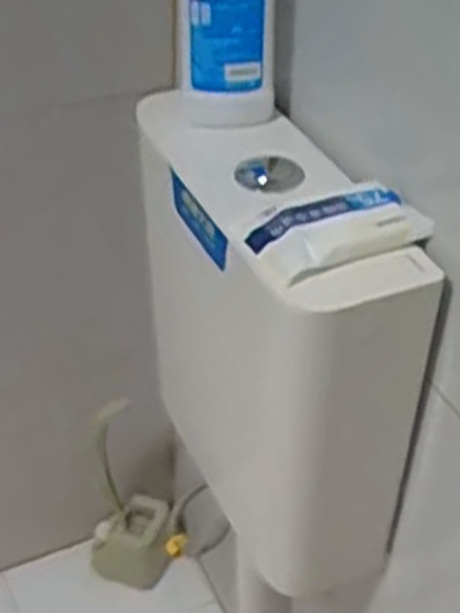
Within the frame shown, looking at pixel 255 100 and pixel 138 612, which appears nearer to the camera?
pixel 255 100

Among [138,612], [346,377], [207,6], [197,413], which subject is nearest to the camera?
[346,377]

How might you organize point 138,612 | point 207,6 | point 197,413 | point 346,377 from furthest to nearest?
point 138,612
point 197,413
point 207,6
point 346,377

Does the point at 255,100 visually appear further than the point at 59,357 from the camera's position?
No

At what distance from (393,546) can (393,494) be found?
0.285ft

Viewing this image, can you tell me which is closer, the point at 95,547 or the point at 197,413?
the point at 197,413

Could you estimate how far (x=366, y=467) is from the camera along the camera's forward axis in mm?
820

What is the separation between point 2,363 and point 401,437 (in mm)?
903

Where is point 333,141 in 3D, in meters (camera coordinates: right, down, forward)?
(0.093, -0.148, 0.875)

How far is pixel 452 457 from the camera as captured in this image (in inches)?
33.08

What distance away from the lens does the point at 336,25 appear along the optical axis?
85.0 centimetres

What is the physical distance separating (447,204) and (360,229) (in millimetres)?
118

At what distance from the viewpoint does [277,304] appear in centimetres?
70.1

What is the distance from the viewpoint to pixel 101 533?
1.640m

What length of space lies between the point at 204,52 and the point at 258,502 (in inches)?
16.48

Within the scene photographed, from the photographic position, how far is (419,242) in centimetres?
73.3

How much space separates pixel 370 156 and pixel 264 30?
5.55 inches

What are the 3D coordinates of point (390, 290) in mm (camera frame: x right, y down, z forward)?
(115, -12, 698)

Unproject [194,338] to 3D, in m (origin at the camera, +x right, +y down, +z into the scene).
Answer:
(-0.031, 0.029, 0.865)

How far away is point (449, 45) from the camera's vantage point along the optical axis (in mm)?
792

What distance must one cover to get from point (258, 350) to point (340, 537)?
242 millimetres

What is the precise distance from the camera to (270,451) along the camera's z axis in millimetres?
866

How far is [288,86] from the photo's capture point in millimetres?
877
